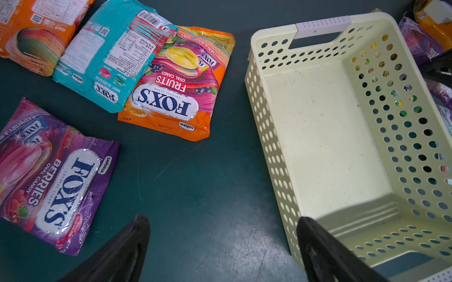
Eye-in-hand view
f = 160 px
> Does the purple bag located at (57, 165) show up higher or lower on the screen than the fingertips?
higher
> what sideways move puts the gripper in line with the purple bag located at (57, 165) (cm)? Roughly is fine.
20 centimetres left
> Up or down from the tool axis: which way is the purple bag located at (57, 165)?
down
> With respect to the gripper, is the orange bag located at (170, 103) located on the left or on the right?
left
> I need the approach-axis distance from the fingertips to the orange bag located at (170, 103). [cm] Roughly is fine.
16 centimetres
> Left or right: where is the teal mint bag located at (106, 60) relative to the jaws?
left
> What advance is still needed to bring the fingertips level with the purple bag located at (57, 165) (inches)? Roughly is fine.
4 inches
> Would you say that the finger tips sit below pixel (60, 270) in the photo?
no
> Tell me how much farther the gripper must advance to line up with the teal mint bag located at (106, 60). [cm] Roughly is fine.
19 centimetres
